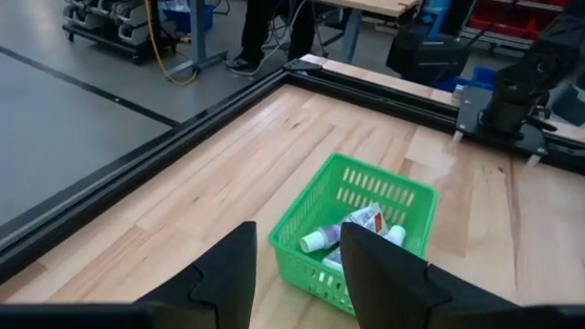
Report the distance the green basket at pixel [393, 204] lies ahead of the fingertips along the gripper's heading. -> In the gripper's forward direction, the gap from the tips to the green basket at pixel [393, 204] measures 230 mm.
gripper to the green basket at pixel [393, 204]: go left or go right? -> Relative to the gripper, the green basket at pixel [393, 204] is on the right.
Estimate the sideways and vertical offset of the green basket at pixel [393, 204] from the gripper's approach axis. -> To line the gripper up with the green basket at pixel [393, 204] in its own frame, it should move 119 mm right and 90 mm down.
